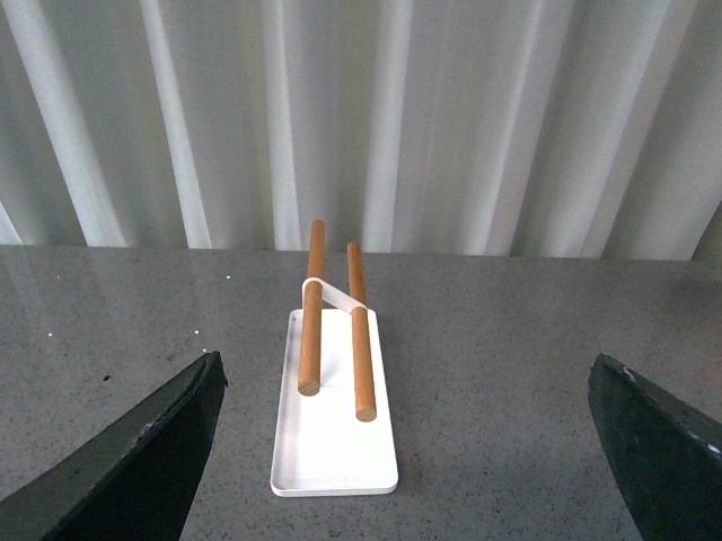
**Distance from the spot at column 144, row 182 to the spot at column 45, row 24? Report lengths in centimetres. Round it.**
It's about 23 centimeters.

**If I'm looking through this camera, how far away is the spot at column 461, row 105? Report lengths in centimetres. Round it.**
64 centimeters from the camera.

**Along the viewing direction, how far away is the spot at column 138, row 194? Report lengths in centimetres. Round it.**
The depth is 71 centimeters.

**Tell me the distance between the camera and the spot at column 45, row 24. Report lengths in centimetres. Round it.**
Around 54 centimeters.

**Measure how far the spot at column 326, row 99 and the spot at column 138, row 194 are from each other. Report lengths in centimetres. Round it.**
Estimated: 34 centimeters.

**Find the real distance, not the image one, between the spot at column 688, row 220 and the spot at column 419, row 248. Report lengths in centimetres. Round it.**
I get 44 centimeters.

**Give me the range from the camera to the spot at column 144, row 182. Report lengths in centimetres. Round it.**
The spot at column 144, row 182 sits about 71 centimeters away.

**Please tell me the depth of the spot at column 326, row 99 as seen from the camera. Report lengths in centimetres. Round it.**
Estimated at 61 centimeters.

